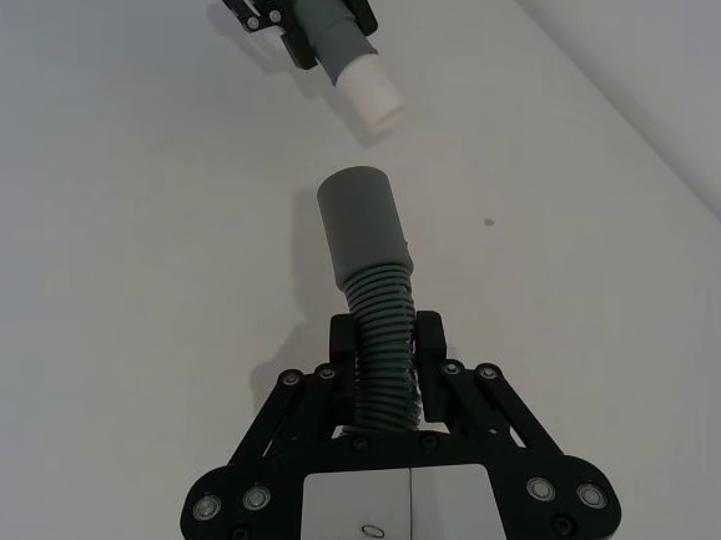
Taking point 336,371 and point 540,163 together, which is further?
point 540,163

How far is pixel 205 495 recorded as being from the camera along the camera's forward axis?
0.104 meters

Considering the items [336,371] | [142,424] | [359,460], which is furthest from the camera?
[142,424]

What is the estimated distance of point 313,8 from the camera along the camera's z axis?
200mm

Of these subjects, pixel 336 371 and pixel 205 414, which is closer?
pixel 336 371

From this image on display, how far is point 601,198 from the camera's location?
0.962 feet

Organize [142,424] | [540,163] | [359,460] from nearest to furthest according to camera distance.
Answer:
[359,460] < [142,424] < [540,163]

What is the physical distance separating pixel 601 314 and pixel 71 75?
31.7 centimetres

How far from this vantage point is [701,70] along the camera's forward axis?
332 mm

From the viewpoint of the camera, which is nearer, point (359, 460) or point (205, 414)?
point (359, 460)

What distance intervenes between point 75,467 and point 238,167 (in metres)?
0.158

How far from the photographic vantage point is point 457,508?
0.098 m

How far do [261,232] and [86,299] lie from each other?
8.6cm

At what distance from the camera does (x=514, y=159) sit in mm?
294

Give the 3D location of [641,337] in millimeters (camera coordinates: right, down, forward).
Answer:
(152, 37, 261)

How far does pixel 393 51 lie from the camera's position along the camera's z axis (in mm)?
313

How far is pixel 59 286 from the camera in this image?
225 mm

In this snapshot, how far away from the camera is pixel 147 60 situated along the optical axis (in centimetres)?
28.1

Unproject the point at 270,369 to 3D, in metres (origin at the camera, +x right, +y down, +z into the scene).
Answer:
(-0.041, 0.045, 0.222)

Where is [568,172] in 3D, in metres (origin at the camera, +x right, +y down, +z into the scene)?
(0.127, -0.059, 0.296)

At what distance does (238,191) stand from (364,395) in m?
0.145

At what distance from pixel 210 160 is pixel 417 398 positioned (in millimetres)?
175

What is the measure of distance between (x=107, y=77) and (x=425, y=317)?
22.9cm
